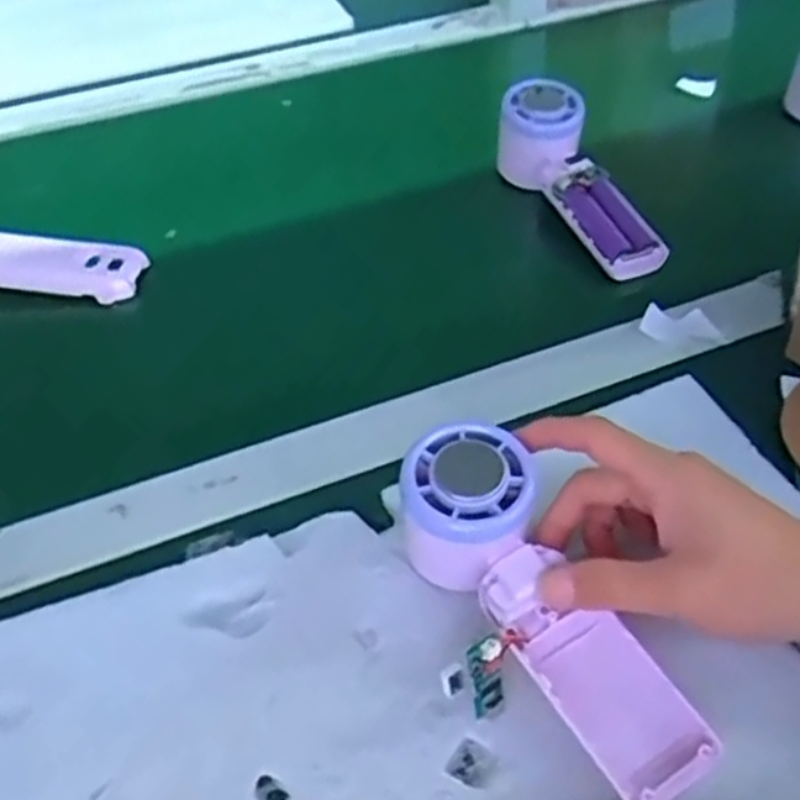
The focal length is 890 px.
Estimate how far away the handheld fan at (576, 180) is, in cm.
58.9
